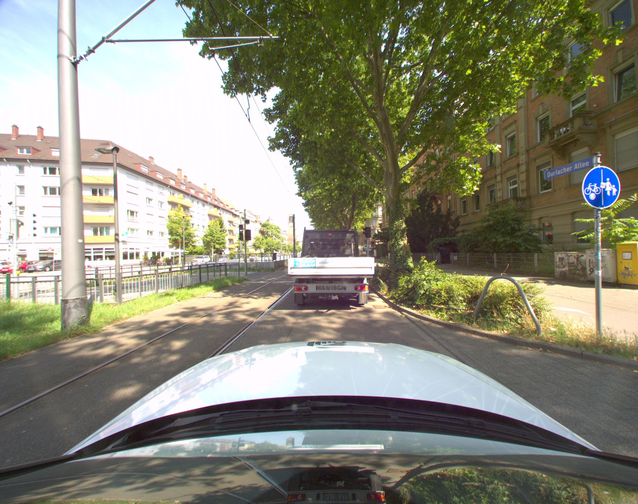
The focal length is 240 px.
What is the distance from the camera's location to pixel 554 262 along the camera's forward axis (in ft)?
30.6

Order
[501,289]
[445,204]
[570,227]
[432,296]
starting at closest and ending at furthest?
[501,289] < [432,296] < [570,227] < [445,204]

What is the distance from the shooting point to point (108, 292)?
6.91 meters

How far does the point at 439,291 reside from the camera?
5451mm

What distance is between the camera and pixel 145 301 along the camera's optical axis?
7.00m

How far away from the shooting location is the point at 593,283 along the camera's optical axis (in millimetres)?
7834

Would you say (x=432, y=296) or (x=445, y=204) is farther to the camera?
(x=445, y=204)

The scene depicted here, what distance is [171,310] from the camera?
6480 mm

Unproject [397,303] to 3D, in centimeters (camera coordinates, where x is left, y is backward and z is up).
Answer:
(-204, -653, -142)

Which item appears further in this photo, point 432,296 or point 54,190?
point 54,190

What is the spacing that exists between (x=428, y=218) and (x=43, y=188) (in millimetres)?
52212

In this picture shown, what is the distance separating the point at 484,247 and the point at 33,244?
54.2 m

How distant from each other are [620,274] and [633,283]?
381 millimetres

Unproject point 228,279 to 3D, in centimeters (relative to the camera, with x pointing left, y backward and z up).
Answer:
(496, -1251, -149)

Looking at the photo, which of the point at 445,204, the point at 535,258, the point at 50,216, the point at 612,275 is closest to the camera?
the point at 612,275

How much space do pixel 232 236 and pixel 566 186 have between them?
76.5 meters

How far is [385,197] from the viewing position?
11.0 meters

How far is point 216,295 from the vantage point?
863cm

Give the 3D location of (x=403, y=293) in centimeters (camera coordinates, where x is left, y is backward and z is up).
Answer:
(-221, -663, -116)

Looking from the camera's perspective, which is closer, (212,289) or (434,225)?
(212,289)

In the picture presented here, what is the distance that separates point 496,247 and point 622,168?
7.17 metres

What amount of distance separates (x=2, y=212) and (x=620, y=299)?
58.9m

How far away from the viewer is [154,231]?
4336 cm
